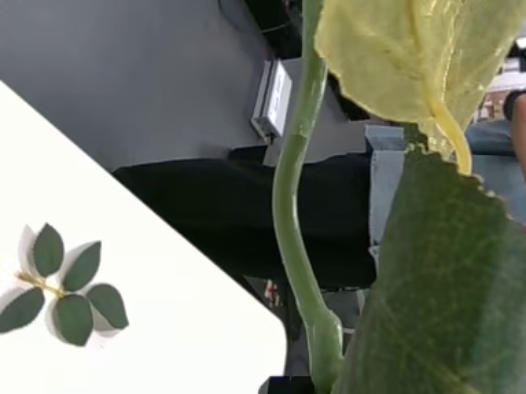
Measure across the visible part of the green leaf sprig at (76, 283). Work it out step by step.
True span: about 8.1 cm
Edge pixels: (59, 333), (90, 245)
Apparent span = sqrt((90 - 59)^2 + (333 - 245)^2) = 93 px
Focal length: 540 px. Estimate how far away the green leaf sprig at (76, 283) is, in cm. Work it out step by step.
Depth = focal length * true span / apparent span = 540 * 8.1 / 93 = 47.0 cm
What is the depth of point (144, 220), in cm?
60.4
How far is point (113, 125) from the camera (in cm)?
163.6
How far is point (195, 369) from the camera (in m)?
0.665
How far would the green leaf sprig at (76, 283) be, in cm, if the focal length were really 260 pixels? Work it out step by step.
Depth = focal length * true span / apparent span = 260 * 8.1 / 93 = 22.6 cm
